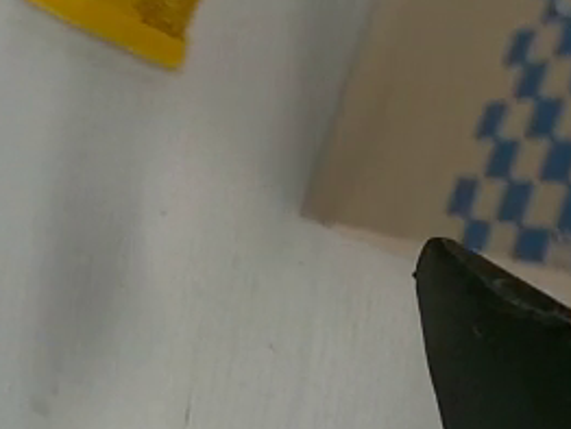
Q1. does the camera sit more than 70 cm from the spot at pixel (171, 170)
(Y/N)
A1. N

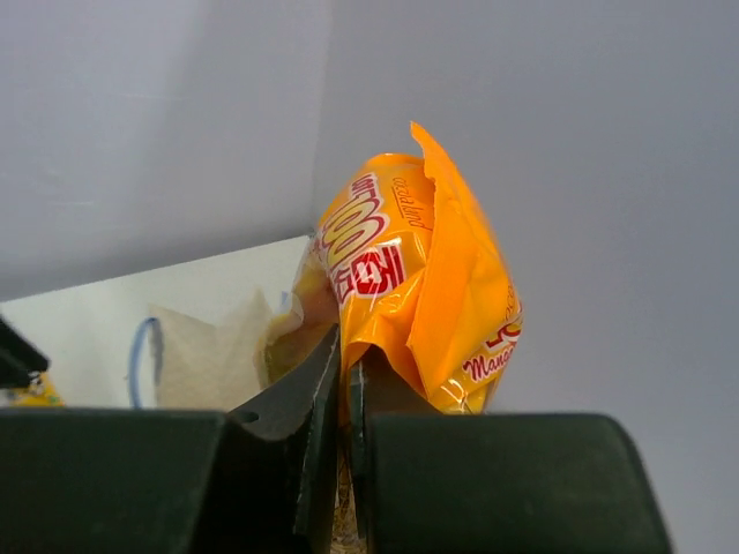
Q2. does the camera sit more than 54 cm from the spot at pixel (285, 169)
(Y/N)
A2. Y

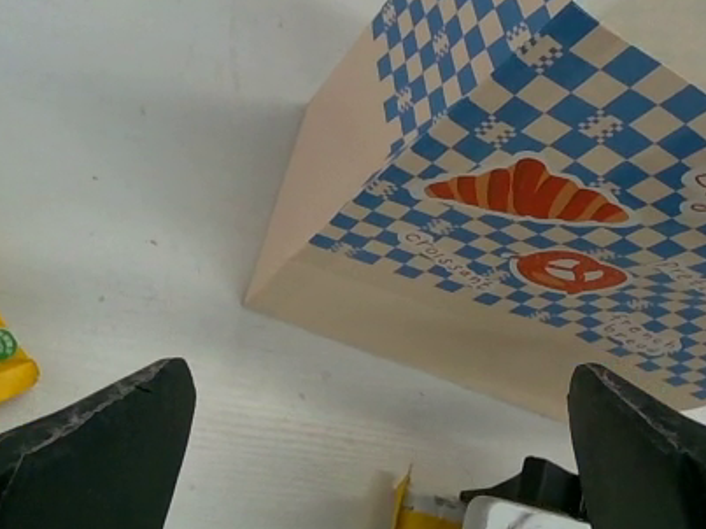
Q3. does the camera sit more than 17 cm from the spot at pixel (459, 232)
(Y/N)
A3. Y

